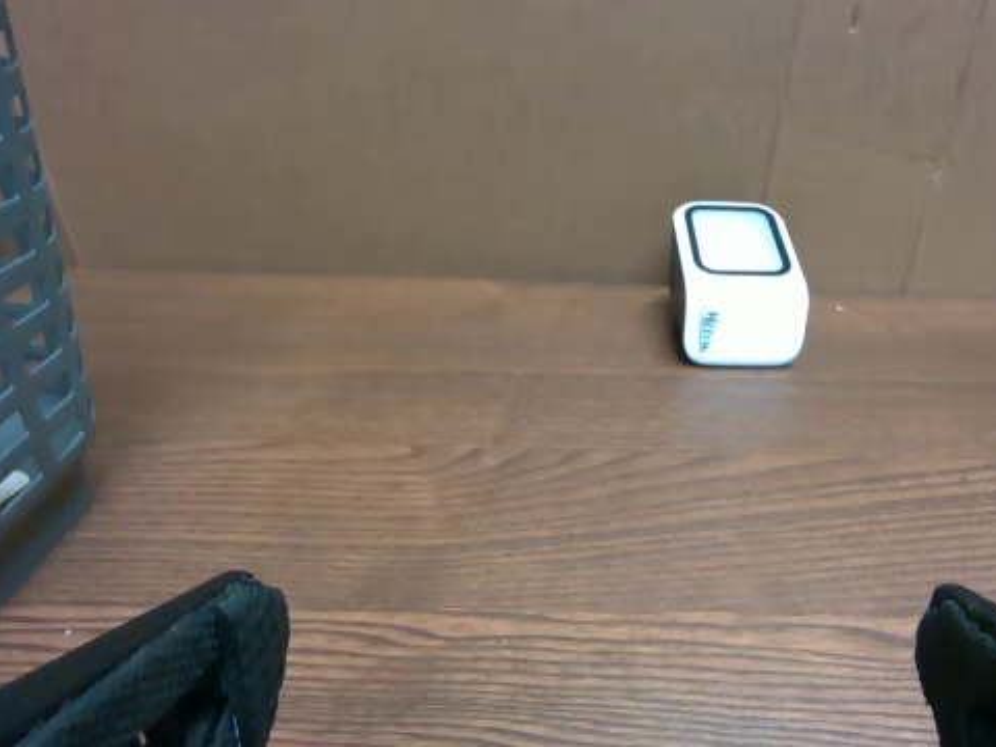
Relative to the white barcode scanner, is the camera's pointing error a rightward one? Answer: no
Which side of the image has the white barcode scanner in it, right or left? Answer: right
